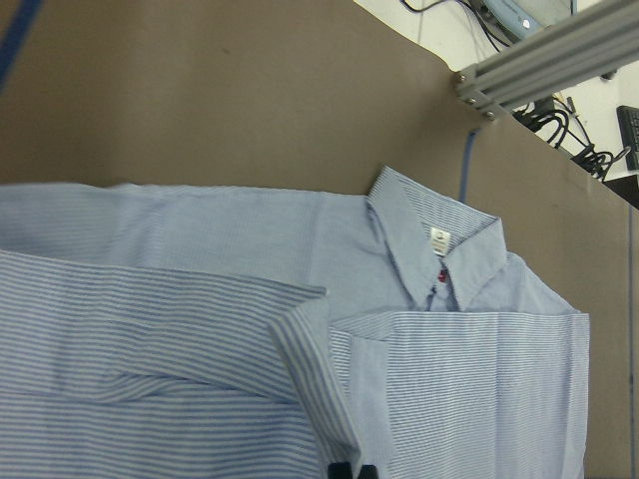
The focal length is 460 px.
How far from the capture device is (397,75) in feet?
1.460

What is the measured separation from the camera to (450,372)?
42.4 cm

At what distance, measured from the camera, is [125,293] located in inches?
10.43

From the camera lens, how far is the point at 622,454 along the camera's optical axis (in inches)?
23.83

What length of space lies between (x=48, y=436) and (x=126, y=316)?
0.070 m

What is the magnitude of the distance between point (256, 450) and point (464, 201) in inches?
13.09

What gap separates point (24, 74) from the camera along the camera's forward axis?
26.0 cm

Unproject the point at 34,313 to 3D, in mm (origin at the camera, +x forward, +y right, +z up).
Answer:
(246, -151, -38)

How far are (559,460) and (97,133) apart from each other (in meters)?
0.543

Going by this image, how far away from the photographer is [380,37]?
0.439 metres

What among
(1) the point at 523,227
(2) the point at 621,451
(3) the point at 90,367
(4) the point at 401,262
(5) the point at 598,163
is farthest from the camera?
(5) the point at 598,163

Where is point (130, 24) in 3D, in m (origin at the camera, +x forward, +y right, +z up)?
(0.299, -0.123, 0.141)

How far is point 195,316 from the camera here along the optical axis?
0.857 ft

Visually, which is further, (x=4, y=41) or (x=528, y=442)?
(x=528, y=442)

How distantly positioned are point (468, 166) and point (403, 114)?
10.1cm

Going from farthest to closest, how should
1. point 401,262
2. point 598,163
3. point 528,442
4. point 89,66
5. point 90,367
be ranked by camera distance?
point 598,163
point 528,442
point 401,262
point 89,66
point 90,367

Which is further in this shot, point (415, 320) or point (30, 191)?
point (415, 320)

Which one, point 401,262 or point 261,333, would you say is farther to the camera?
point 401,262

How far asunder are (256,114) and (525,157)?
36.8 centimetres

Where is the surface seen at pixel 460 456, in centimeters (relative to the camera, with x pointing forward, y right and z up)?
(41.7, 12.6, -19.3)

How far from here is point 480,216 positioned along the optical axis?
487 mm

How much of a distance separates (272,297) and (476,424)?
0.281 m

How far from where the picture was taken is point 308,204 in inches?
14.24
